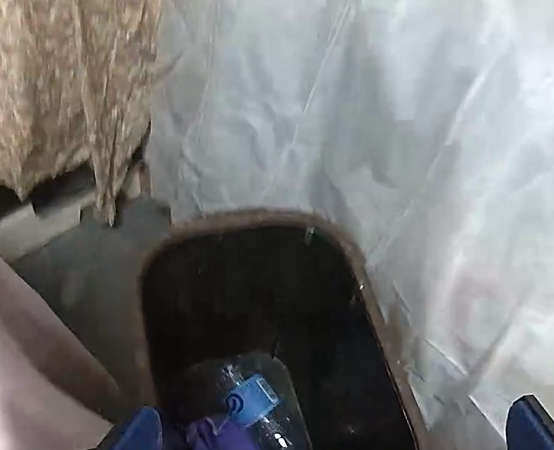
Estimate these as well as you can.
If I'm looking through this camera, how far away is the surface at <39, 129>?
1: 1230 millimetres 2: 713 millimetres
2
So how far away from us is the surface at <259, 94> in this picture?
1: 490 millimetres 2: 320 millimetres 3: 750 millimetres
1
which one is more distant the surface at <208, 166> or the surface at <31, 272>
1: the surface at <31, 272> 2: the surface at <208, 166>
1
